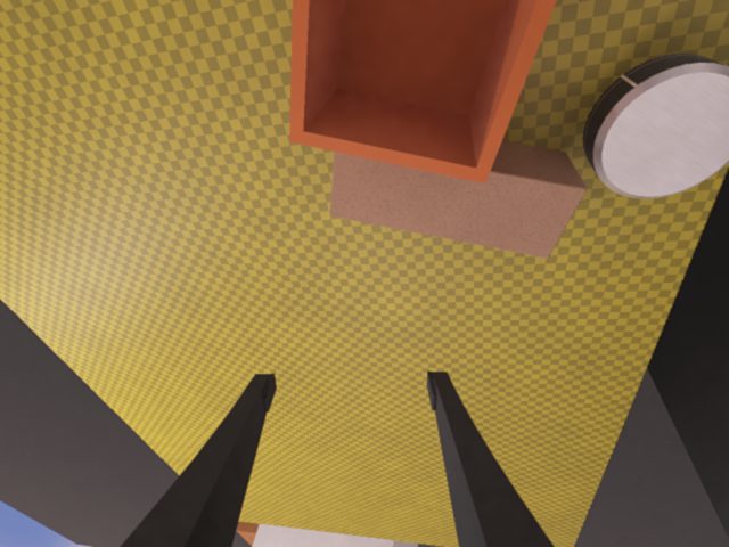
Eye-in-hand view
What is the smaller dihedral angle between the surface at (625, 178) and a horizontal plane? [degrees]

0°.

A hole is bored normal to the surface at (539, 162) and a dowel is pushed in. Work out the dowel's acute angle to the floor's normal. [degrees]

90°.

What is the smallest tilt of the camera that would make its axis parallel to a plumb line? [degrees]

41°.

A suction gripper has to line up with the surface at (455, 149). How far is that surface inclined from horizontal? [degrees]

90°.

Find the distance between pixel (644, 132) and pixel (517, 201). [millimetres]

84 millimeters.

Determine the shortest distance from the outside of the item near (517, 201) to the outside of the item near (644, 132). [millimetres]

11 millimeters.

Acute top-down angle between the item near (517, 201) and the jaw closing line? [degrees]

9°.

